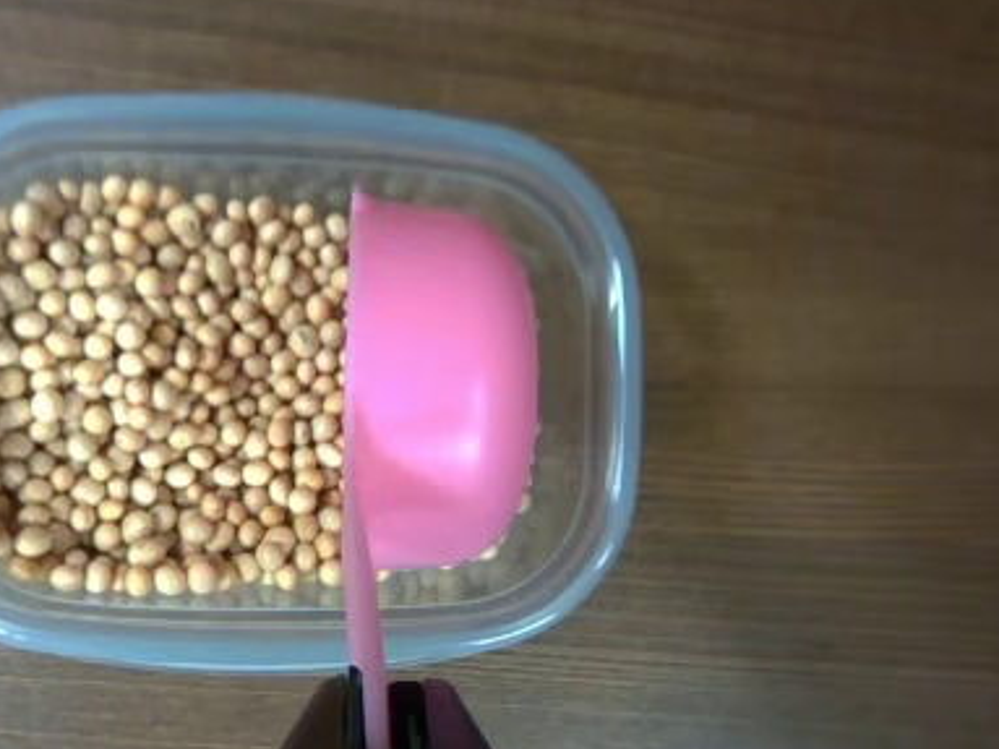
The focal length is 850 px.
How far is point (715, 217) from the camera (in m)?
0.268
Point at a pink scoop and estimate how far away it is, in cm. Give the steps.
Pixel: (444, 390)
Endpoints: (444, 210), (444, 565)
Size in the image = 565 - 210 = 355 px
Physical size ≈ 6.1 cm
Depth = focal length · physical size / size in the image = 850 · 6.1 / 355 = 14.6 cm
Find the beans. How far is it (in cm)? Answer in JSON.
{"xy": [139, 390], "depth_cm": 18.5}
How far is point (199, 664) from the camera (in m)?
0.176
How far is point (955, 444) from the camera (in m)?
0.276
